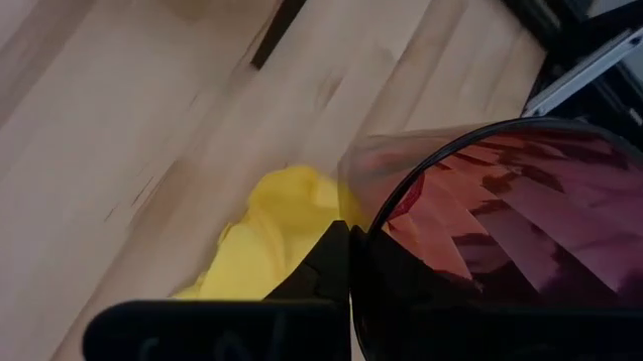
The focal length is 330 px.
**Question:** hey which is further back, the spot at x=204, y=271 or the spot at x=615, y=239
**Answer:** The spot at x=204, y=271.

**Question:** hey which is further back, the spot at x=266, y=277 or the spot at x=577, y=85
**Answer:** The spot at x=577, y=85.

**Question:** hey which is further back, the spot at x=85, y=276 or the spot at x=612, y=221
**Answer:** The spot at x=85, y=276.

